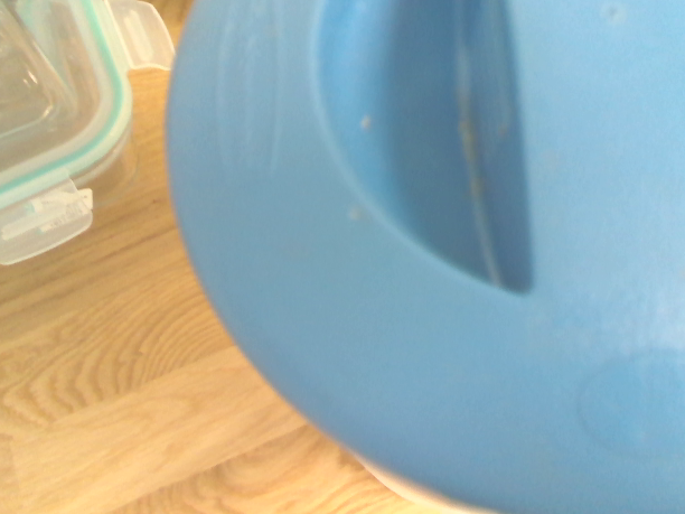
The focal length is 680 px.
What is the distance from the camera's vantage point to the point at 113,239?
1.183 ft

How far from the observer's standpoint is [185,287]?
13.73 inches

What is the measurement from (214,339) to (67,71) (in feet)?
0.486

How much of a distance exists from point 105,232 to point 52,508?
0.137m

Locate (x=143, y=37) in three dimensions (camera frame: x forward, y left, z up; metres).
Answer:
(0.347, 0.101, 0.112)

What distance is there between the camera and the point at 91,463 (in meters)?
0.322

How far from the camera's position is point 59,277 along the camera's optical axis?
355mm

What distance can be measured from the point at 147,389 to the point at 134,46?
17.0 cm

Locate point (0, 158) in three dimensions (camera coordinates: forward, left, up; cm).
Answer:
(30.9, 15.4, 4.4)

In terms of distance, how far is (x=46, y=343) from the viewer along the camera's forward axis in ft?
1.126

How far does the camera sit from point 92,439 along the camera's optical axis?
0.326 metres

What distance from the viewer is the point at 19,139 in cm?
31.2

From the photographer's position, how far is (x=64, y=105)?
32.0 cm

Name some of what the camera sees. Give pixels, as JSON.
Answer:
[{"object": "blue lid", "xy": [456, 244]}, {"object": "clear clip-lid box", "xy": [43, 121]}]

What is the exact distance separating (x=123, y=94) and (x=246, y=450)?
177 mm
